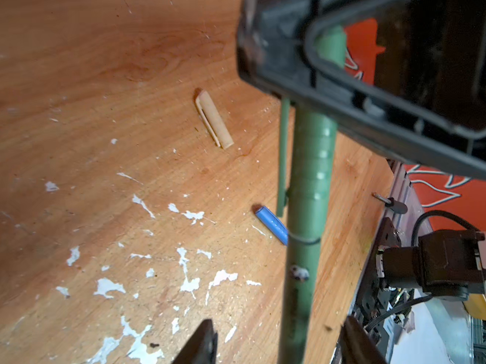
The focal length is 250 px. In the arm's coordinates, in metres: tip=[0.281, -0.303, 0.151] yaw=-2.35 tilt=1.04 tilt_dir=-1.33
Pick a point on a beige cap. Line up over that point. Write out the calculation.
Beige cap: pixel (213, 119)
Where the gripper would land: (273, 332)
Gap right in the picture ≈ 0.029 m (measured in the arm's xy plane; from this camera angle, the point appears left of the landing spot)
Gap up in the picture ≈ 0.165 m
Picture right, in the arm's axes = (cos(yaw), sin(yaw)) = (cos(-2.35), sin(-2.35)) = (-0.703, -0.711)
Picture up, in the arm's axes = (-sin(yaw), cos(yaw)) = (0.711, -0.703)
Move = gap right × picture right + gap up × picture up = 0.029 × (-0.703, -0.711) + 0.165 × (0.711, -0.703) = (0.097, -0.137) m
Target = tip + move = (0.281, -0.303) + (0.097, -0.137) = (0.378, -0.440) m
Length of the move = √(0.097² + (-0.137)²) = 0.168 m
Lined up before moving (within 0.02 m)? 0.168 ≥ 0.02, so no
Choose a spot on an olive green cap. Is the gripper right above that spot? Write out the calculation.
Olive green cap: pixel (314, 148)
Where the gripper would land: (273, 332)
Gap right in the picture ≈ -0.021 m (measured in the arm's xy plane; from this camera angle, the point appears right of the landing spot)
Gap up in the picture ≈ 0.050 m
Picture right, in the arm's axes = (cos(yaw), sin(yaw)) = (cos(-2.35), sin(-2.35)) = (-0.703, -0.711)
Picture up, in the arm's axes = (-sin(yaw), cos(yaw)) = (0.711, -0.703)
Move = gap right × picture right + gap up × picture up = -0.021 × (-0.703, -0.711) + 0.050 × (0.711, -0.703) = (0.050, -0.020) m
Target = tip + move = (0.281, -0.303) + (0.050, -0.020) = (0.331, -0.323) m
Length of the move = √(0.050² + (-0.020)²) = 0.054 m
Lined up (within 0.02 m)? 0.054 ≥ 0.02, so no
